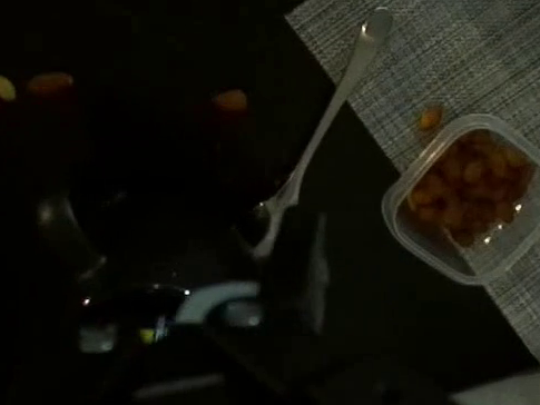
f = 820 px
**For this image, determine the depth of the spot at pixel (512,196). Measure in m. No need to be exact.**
about 0.47 metres

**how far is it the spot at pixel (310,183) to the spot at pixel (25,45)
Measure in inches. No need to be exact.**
about 7 inches

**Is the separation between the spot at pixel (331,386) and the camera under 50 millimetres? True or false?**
false

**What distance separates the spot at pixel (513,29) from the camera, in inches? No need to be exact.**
about 17 inches

